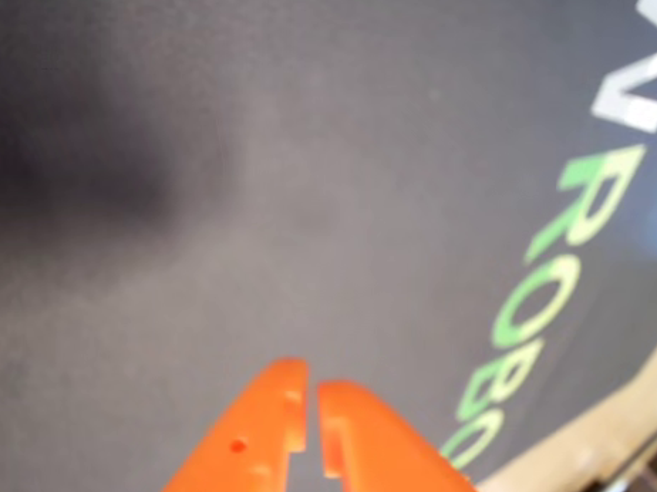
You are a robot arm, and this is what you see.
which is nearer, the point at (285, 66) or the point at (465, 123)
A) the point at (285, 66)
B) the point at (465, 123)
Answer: A)
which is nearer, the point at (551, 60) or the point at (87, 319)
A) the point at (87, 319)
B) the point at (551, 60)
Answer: A)
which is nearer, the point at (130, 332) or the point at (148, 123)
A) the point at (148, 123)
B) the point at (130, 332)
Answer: A)
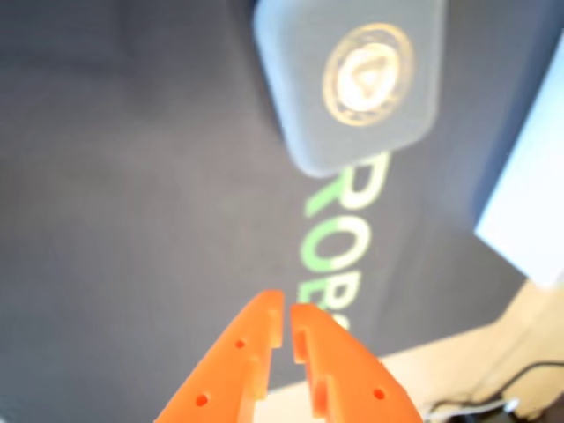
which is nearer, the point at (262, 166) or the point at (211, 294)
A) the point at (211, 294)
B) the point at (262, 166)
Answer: B)
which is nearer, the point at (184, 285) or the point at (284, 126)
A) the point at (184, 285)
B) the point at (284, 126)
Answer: B)
